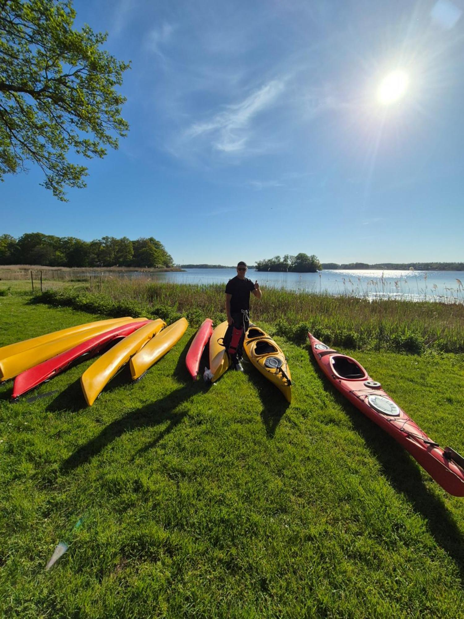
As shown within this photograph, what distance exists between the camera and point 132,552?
5.64ft

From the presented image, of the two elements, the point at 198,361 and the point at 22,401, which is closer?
the point at 22,401

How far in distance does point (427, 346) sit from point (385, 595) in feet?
22.0

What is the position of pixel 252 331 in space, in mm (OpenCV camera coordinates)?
(512, 559, 5902)

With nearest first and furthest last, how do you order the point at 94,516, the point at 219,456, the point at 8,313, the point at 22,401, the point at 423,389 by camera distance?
the point at 94,516 → the point at 219,456 → the point at 22,401 → the point at 423,389 → the point at 8,313

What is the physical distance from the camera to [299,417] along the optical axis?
11.1 feet

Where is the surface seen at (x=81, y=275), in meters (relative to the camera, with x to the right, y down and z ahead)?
(-14.84, -3.35, 23.08)

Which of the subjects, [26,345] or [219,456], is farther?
[26,345]

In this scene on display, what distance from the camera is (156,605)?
4.78 feet

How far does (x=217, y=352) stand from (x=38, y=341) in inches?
149

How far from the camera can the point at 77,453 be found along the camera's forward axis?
2.54m

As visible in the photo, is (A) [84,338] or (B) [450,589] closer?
(B) [450,589]

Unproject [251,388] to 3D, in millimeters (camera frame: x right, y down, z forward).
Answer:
(336, 1369, 4062)

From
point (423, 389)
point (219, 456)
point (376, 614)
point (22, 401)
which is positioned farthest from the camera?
point (423, 389)

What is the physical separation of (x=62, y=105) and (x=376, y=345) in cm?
1157

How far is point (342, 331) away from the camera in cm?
686

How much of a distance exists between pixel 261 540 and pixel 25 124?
12315 millimetres

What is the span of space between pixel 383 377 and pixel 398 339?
2.36 m

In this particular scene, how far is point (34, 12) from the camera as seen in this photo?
5574mm

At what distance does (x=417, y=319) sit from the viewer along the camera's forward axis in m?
8.14

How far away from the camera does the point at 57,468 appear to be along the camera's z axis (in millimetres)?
2336

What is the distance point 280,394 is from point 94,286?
13411mm

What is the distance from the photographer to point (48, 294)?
10648 millimetres
